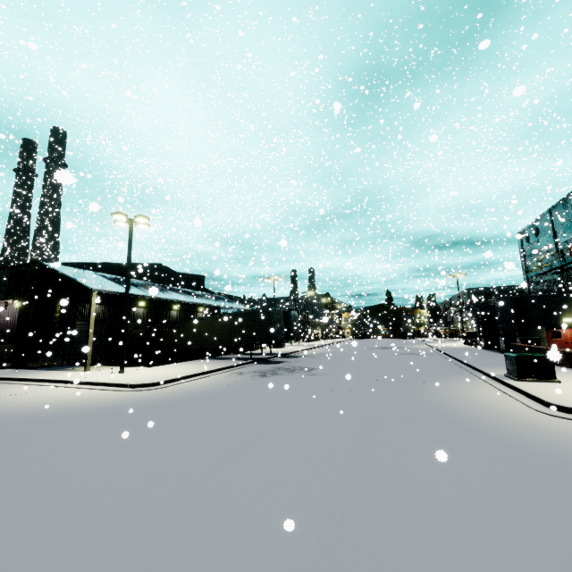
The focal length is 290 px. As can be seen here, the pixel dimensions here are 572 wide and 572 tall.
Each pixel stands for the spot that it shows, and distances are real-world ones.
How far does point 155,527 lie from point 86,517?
3.72 feet

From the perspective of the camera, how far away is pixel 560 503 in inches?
166

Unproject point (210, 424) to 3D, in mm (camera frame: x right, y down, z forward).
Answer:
(-2174, 3976, 8234)

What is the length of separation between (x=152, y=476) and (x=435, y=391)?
11.0 meters

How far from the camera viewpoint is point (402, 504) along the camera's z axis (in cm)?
426

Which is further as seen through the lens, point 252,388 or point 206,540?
point 252,388

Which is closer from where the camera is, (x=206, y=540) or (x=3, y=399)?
(x=206, y=540)

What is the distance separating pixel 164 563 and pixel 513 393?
1260 centimetres

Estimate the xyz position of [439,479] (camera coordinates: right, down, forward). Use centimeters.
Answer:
(265, 335, 495)

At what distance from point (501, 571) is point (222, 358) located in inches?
957

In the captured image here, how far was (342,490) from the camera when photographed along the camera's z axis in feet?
15.3

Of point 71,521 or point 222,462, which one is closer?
point 71,521

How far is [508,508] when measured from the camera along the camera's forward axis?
13.6ft

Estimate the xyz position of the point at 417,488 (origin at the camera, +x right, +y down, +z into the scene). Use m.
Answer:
(2.16, 3.31, 4.68)

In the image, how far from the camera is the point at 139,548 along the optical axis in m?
3.50

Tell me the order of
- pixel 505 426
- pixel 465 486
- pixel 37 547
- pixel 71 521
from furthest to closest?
pixel 505 426 → pixel 465 486 → pixel 71 521 → pixel 37 547

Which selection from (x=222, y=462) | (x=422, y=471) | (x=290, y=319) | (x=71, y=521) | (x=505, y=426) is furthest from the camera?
(x=290, y=319)

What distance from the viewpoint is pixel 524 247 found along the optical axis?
38.1 metres

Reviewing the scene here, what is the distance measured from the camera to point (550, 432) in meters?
7.05

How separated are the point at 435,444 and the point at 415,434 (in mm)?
649

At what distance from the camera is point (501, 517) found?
3.94 meters

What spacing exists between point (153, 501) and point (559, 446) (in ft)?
27.0

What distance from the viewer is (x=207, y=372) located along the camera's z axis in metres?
17.8
